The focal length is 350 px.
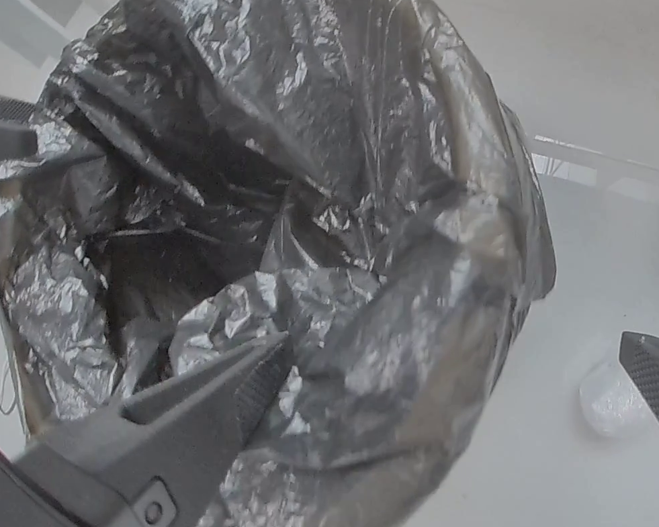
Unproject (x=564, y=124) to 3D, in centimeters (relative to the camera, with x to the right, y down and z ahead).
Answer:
(22.7, -13.0, 26.8)

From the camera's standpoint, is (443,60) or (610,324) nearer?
(443,60)

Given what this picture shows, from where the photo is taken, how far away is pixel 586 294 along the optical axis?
0.843 feet

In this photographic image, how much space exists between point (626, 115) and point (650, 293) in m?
0.18

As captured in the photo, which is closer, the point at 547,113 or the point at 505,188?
the point at 505,188

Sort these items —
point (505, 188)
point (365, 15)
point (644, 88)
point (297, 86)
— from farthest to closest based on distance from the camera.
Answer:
point (644, 88)
point (297, 86)
point (365, 15)
point (505, 188)

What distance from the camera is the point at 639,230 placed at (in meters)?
0.24

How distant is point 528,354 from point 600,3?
0.42 meters

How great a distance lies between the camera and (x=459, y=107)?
0.247 feet

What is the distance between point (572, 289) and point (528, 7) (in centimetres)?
33.2

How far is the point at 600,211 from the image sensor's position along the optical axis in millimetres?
253

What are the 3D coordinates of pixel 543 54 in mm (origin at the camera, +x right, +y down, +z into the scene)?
(222, -221, 277)

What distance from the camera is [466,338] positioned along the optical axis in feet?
0.23

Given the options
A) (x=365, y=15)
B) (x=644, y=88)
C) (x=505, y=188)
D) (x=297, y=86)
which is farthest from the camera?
(x=644, y=88)

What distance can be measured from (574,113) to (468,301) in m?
0.32

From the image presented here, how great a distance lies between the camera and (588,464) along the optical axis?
249 millimetres

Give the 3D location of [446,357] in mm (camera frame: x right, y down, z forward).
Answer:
(24, 21, 72)

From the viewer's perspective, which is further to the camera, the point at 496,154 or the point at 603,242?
the point at 603,242

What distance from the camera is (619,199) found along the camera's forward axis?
0.801 ft

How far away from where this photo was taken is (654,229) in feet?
0.75

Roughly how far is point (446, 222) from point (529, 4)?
1.340 ft

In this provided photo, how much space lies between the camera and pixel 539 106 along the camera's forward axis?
279 millimetres

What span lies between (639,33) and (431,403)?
0.45 m
